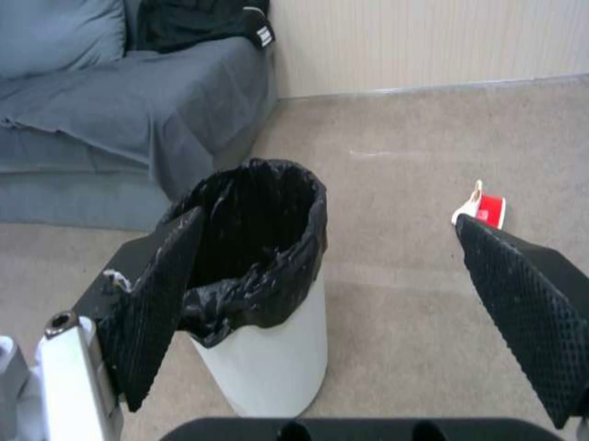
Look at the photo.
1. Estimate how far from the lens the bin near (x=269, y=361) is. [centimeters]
About 38.5 centimeters.
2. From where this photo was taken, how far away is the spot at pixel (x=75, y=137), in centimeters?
About 77.1 centimeters.
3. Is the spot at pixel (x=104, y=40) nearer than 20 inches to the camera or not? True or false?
False.
